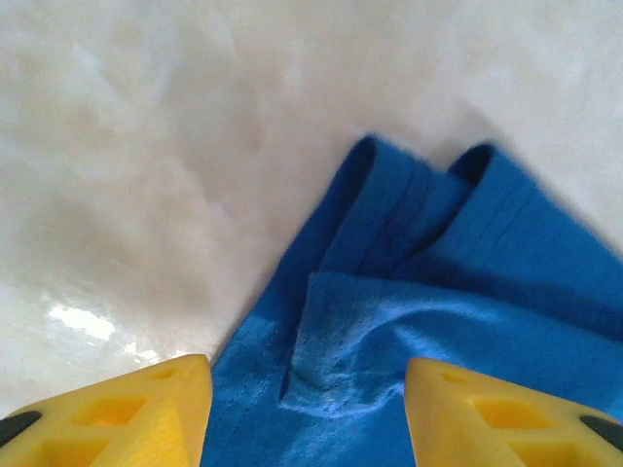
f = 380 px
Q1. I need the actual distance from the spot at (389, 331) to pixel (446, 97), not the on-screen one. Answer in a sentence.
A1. The vector from the spot at (389, 331) to pixel (446, 97) has a length of 71 millimeters.

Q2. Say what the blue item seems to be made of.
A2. It seems to be made of soft woven or knitted fabric.

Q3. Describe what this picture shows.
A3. A folded, rumpled piece of blue fabric lies on a shiny cream-coloured surface, with two yellow gripper fingers at the bottom of the view.

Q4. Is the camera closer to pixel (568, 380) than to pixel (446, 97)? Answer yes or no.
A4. No.

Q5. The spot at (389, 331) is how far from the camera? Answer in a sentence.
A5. The spot at (389, 331) lies at roughly 117 millimeters from the camera.

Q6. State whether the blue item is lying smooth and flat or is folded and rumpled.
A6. Folded and rumpled

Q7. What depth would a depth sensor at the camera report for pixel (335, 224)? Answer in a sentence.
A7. Pixel (335, 224) is at a depth of 111 millimeters.

